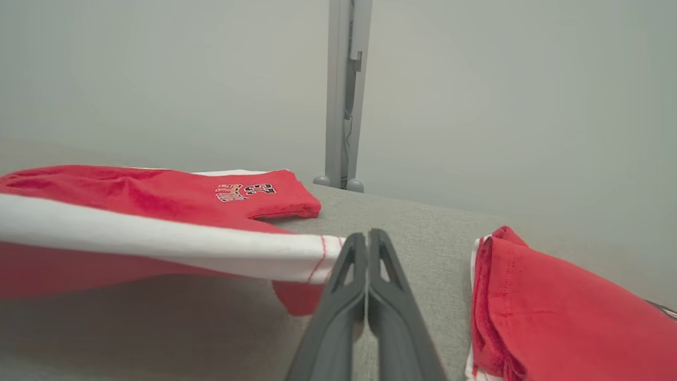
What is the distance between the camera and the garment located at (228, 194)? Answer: 36.4 cm
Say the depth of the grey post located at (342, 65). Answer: 63.7 cm
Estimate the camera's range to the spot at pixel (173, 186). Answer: 35.9 cm
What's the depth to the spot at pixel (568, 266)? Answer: 23.5 cm
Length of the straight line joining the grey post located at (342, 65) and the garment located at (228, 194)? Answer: 38.5 cm
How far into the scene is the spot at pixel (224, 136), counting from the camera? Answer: 75.6 cm
